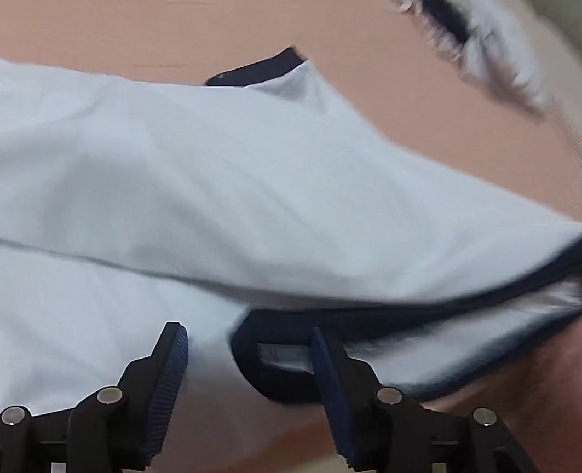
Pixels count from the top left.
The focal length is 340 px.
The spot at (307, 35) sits 283 mm from the camera.
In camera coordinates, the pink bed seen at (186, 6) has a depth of 254 mm.
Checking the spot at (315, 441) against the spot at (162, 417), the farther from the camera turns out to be the spot at (315, 441).
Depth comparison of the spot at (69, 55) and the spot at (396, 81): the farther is the spot at (396, 81).
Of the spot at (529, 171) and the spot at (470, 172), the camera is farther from the spot at (529, 171).
